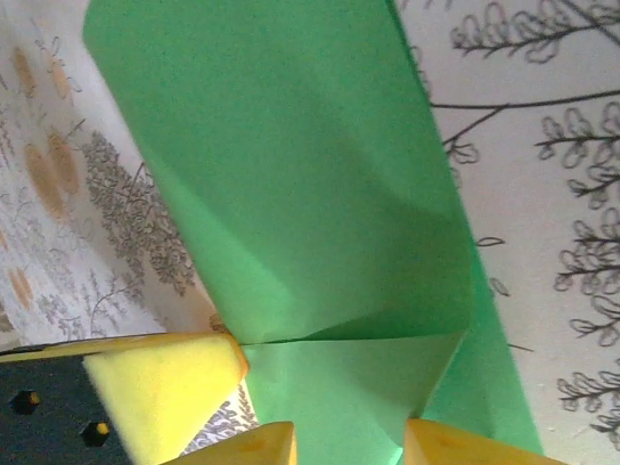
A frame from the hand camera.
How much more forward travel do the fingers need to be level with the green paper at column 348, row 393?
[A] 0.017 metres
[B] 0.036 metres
A
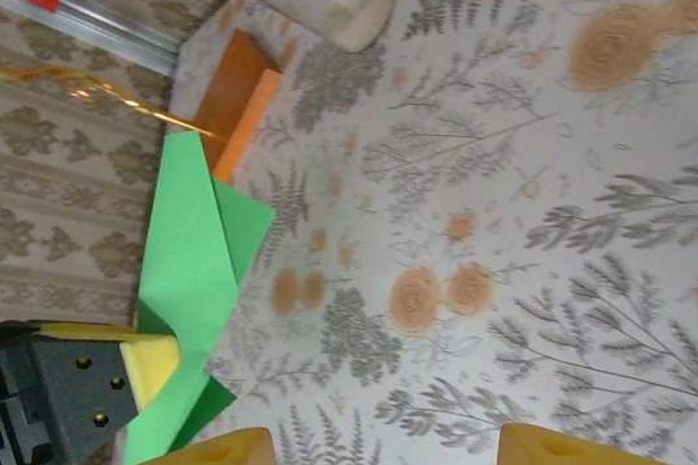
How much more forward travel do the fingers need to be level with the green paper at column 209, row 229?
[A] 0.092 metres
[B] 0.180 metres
B
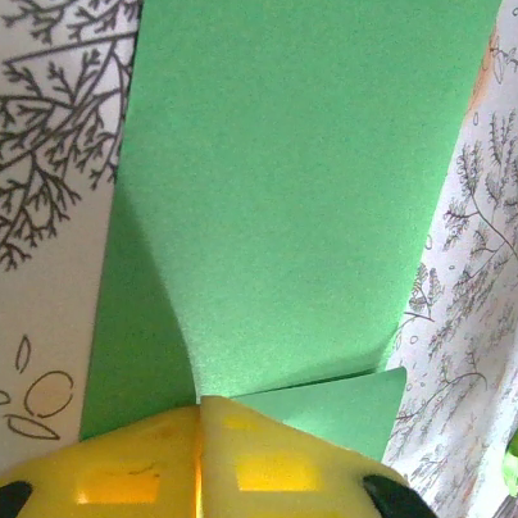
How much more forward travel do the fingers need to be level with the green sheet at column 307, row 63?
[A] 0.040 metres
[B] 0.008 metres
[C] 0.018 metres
C
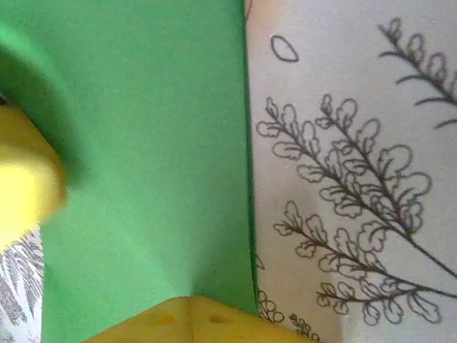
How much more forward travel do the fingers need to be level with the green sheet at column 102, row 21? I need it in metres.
0.012 metres
